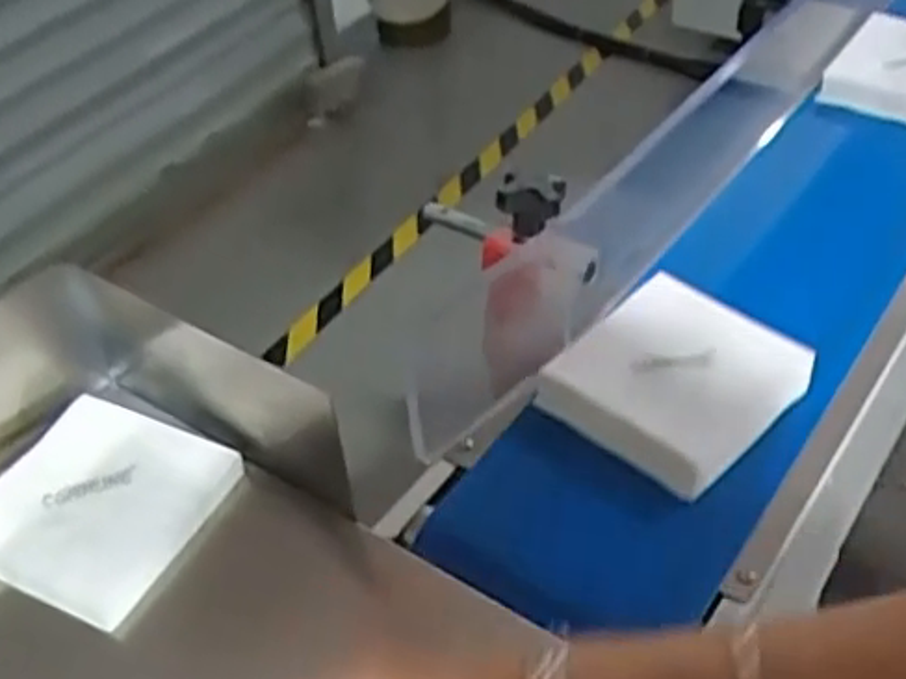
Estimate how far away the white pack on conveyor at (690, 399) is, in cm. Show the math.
Endpoints: (594, 325), (763, 435)
Real size ≈ 12.1 cm
Apparent size = √((763 - 594)² + (435 - 325)²) = 202 px
Focal length ≈ 1060 px
Distance from the camera = focal length × real size / apparent size = 1060 × 12.1 / 202 = 63.5 cm
